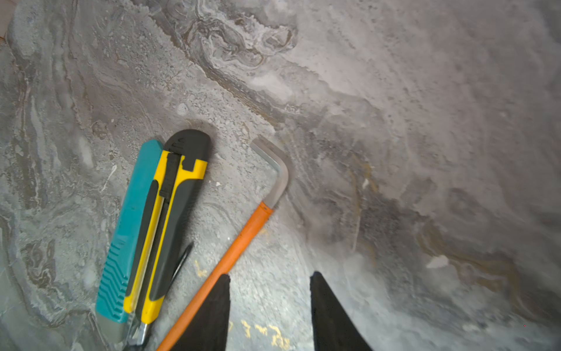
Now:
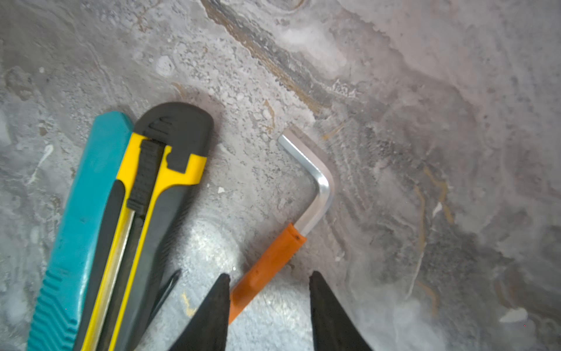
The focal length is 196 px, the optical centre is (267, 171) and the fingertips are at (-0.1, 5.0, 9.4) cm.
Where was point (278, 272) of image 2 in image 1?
[257, 238]
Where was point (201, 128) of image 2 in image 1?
[202, 143]
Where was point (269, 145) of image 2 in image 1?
[247, 150]
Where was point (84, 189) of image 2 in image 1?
[134, 189]
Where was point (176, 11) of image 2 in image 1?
[188, 76]
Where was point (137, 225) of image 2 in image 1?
[165, 208]
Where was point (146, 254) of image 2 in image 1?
[170, 226]
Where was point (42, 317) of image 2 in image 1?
[108, 275]
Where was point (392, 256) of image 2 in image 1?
[337, 221]
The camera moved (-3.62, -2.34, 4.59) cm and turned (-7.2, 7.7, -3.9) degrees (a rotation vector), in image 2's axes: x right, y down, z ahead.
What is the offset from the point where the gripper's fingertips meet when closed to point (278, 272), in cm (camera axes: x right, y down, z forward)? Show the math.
Same point in image 1: (257, 238)
Lens distortion: small
Without the rotation = (257, 238) rotated by (7.2, -7.7, 3.9) degrees = (227, 211)
Disparity in y = 211 − 272 = -61 px
Pixels from centre = 211 − 171 = 40 px
Depth = (focal length × move down − pixels from centre × move ahead) ÷ disparity = (196 × (-2.34) − 40 × 4.59) ÷ (-61) = (-458.64 − 183.6) ÷ (-61) = -642.24 ÷ (-61) = 10.5 cm
Right of the camera ≈ 0.6 cm
Down from the camera ≈ 5.0 cm
From the fingertips = (right, down, depth) − fingertips = (0.6, 5.0, 10.5) − (-0.1, 5.0, 9.4) = (0.7, 0.0, 1.1) cm
Would closing now pinch that exact spot? maybe
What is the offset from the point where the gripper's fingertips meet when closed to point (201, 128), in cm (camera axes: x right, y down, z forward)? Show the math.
Same point in image 1: (202, 143)
Lens distortion: small
Without the rotation = (202, 143) rotated by (7.2, -7.7, 3.9) degrees = (172, 109)
Disparity in x = 172 − 201 = -29 px
Pixels from centre = 172 − 267 = -95 px
Depth = (focal length × move right − pixels from centre × move ahead) ÷ disparity = (196 × (-3.62) − (-95) × 4.59) ÷ (-29) = (-709.52 − (-436.05)) ÷ (-29) = -273.47 ÷ (-29) = 9.4 cm
Right of the camera = (x − centre x) × depth ÷ focal length = (201 − 267) × 9.4 ÷ 196 = -3.2 cm
Down from the camera = (y − centre y) × depth ÷ focal length = (128 − 171) × 9.4 ÷ 196 = -2.1 cm
From the fingertips = (right, down, depth) − fingertips = (-3.2, -2.1, 9.4) − (-0.1, 5.0, 9.4) = (-3.1, -7.1, 0.0) cm
Would closing now pinch that exact spot? no
